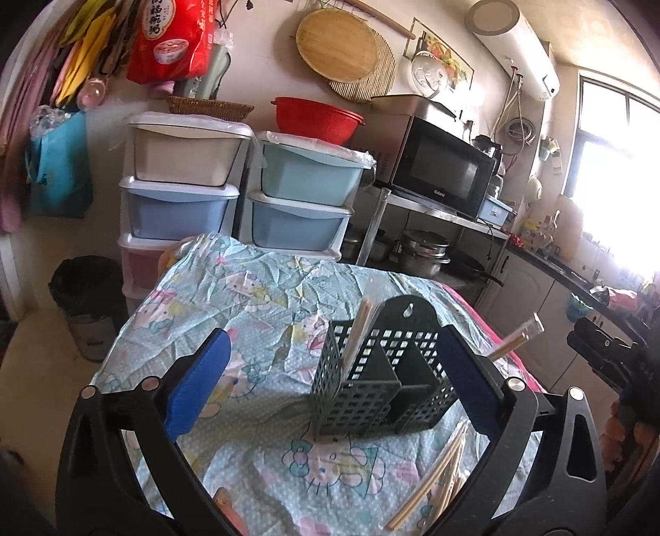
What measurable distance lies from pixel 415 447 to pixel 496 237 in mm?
1571

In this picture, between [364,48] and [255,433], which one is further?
[364,48]

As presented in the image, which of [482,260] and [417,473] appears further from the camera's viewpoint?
[482,260]

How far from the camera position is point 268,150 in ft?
1.97

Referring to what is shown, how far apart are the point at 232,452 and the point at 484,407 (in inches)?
9.44

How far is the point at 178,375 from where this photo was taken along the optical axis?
69mm

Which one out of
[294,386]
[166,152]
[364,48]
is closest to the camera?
[294,386]

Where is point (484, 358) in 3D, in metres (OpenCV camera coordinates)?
(0.058, 0.035, 0.077)

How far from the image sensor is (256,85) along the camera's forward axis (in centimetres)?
73.9

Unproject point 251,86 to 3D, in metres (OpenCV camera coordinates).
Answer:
(-0.281, -0.641, 0.734)

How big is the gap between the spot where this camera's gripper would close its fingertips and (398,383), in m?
0.13

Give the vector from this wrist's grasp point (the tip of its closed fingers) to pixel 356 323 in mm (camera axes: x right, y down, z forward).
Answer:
(19, 7, 40)

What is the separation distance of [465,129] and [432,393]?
1.60 m

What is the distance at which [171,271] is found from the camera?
419mm

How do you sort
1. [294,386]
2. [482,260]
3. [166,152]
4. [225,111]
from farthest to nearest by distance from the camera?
[482,260] → [225,111] → [166,152] → [294,386]

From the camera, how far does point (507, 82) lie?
1.20 metres

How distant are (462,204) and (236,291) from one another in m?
0.81

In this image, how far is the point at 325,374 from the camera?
240mm

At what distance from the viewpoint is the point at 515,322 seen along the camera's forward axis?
129.4 cm

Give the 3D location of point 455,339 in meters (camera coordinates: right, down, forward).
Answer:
(0.050, 0.030, 0.090)

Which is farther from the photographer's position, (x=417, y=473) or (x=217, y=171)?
(x=217, y=171)

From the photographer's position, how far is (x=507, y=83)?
121.2cm

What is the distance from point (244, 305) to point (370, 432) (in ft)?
0.94

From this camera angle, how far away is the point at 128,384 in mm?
200

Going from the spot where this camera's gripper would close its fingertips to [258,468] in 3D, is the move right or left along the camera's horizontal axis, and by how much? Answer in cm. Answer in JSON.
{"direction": "left", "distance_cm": 6.9}

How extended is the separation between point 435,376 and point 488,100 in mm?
1890

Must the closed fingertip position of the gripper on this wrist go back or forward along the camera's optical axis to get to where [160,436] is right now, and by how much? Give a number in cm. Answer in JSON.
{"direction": "back", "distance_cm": 8.7}
